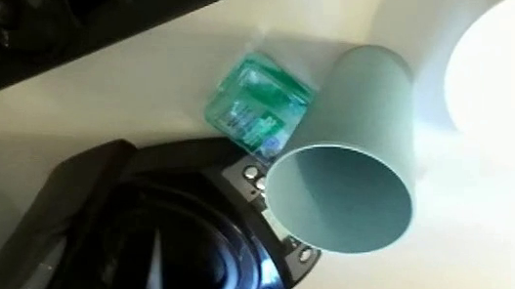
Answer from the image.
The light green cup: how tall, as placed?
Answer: approx. 130mm
